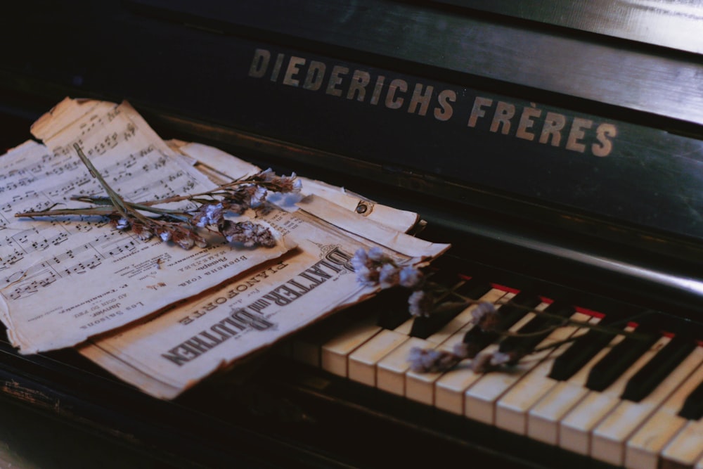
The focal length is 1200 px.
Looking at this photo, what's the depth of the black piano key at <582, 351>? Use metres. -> 0.869 m
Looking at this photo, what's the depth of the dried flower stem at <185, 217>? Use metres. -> 1.029 m
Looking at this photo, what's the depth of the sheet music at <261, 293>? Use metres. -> 0.925 m
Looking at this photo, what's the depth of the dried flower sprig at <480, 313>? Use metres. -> 0.863 m
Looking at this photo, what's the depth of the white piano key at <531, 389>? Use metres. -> 0.836 m
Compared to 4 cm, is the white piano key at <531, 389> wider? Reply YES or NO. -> NO
